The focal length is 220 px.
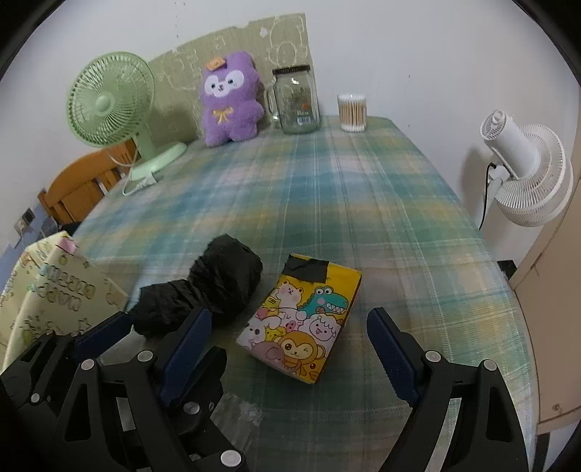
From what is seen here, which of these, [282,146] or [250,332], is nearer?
[250,332]

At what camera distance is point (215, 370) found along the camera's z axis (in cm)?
9.2

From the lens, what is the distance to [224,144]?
431mm

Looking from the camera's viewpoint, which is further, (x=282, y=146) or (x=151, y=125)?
(x=151, y=125)

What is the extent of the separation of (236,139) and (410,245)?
0.401 meters

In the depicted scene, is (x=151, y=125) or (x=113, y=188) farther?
(x=151, y=125)

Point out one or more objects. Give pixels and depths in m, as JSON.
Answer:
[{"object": "pack", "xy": [305, 322], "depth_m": 0.120}]

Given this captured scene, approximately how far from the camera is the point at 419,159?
0.897 feet

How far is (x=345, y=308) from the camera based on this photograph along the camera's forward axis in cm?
12.3

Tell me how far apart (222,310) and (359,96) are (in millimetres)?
414

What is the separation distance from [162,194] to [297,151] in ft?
0.775

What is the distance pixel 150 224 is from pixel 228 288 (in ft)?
0.677

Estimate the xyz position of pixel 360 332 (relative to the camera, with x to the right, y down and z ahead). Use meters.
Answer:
(0.047, 0.054, 0.133)

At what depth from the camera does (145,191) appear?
0.356 meters

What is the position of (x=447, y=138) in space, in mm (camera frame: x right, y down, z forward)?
(429, -302, 435)

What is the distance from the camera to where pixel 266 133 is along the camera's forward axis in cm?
43.3

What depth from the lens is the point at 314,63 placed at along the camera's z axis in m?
0.367

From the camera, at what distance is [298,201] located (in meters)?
0.239
